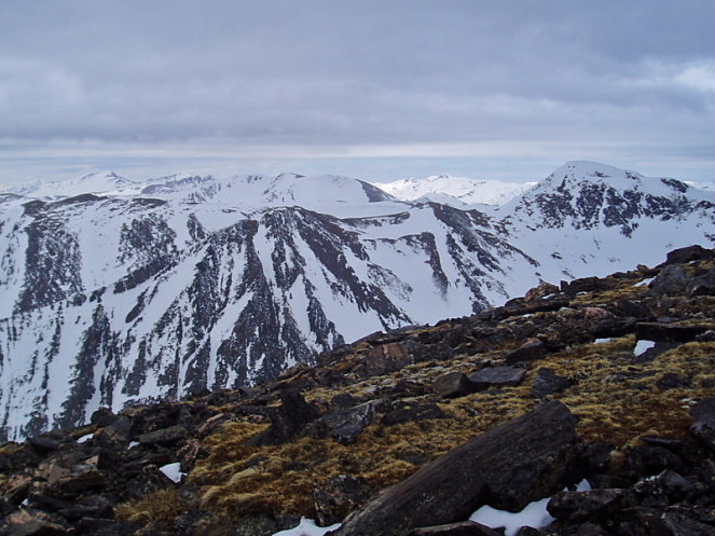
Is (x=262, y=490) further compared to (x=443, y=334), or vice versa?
(x=443, y=334)

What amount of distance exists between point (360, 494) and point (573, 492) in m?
4.92

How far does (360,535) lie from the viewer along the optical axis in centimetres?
955

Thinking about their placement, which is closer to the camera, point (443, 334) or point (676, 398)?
point (676, 398)

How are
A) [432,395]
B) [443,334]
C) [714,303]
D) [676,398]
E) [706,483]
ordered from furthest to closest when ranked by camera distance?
[443,334] > [714,303] > [432,395] > [676,398] > [706,483]

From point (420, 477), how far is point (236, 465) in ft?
22.3

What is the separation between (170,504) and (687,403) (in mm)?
14483

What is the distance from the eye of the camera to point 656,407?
13183 millimetres

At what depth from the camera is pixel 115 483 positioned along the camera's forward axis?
48.8ft

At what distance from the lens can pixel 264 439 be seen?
1650cm

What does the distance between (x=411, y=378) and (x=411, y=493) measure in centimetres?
1285

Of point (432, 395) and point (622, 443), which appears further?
point (432, 395)

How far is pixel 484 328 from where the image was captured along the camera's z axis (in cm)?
2934

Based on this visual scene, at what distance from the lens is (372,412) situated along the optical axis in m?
16.6

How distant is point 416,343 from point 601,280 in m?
19.6

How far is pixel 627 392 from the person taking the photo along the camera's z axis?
14669mm

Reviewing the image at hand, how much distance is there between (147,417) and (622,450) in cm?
1891

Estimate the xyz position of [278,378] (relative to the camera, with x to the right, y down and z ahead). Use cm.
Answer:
(-598, 836, 3510)

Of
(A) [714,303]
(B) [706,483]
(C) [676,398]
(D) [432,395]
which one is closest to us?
(B) [706,483]

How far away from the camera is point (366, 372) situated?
2798 centimetres

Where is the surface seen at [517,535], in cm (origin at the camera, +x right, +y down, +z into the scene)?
(315, 530, 929)

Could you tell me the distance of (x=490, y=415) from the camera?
1519 cm

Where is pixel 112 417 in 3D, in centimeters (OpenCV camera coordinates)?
(-1202, 738, 2255)
